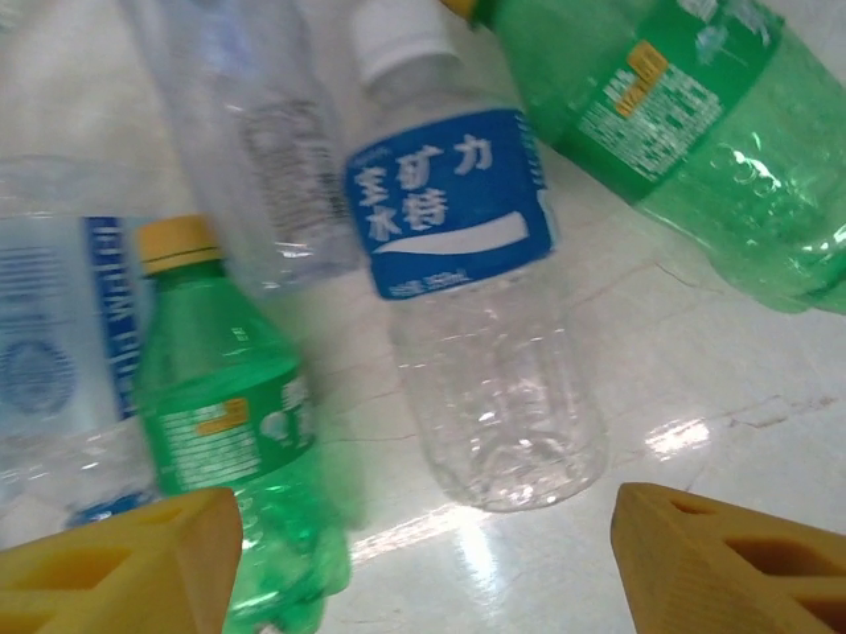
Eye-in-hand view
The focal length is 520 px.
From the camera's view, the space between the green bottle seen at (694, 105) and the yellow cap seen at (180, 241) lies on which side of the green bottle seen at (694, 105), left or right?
Left
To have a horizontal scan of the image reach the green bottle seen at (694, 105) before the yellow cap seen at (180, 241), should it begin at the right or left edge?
Right
